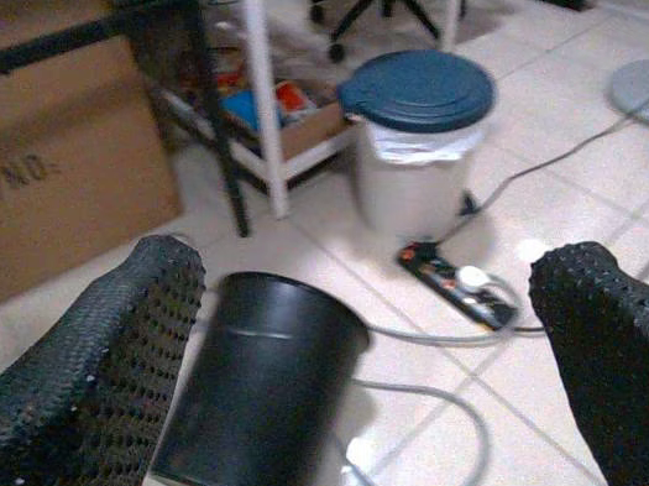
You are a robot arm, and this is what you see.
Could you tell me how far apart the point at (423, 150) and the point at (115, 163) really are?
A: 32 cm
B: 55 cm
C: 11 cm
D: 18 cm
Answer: B: 55 cm
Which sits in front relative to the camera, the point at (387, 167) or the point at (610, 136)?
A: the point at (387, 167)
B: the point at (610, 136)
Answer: A: the point at (387, 167)
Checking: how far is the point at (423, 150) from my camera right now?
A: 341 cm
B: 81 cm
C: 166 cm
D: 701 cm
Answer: B: 81 cm
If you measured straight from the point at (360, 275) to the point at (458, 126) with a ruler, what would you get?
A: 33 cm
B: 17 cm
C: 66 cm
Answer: A: 33 cm
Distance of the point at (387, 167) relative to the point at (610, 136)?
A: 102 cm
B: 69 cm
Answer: B: 69 cm
